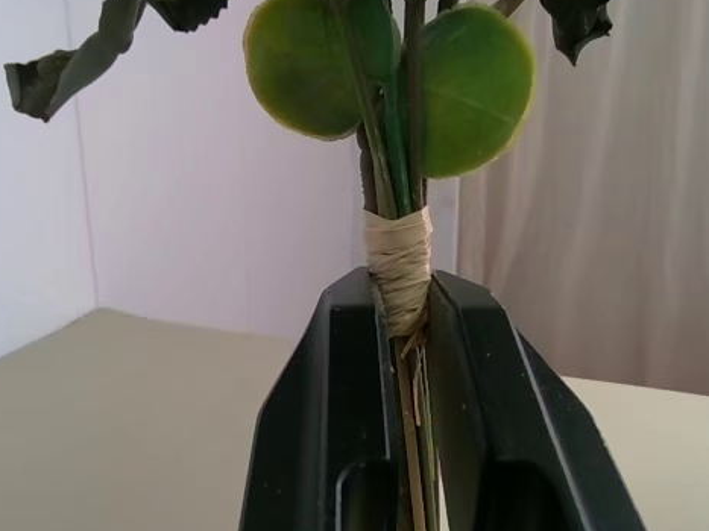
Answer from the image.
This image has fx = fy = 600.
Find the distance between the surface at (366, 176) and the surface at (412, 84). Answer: 16 millimeters
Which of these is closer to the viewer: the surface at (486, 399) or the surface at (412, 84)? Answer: the surface at (486, 399)
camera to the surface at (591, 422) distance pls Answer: 67 millimeters
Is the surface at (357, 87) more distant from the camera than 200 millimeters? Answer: no
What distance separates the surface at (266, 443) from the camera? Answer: 65 millimeters
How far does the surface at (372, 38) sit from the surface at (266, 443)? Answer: 60 millimeters
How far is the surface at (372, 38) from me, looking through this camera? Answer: 89 millimeters
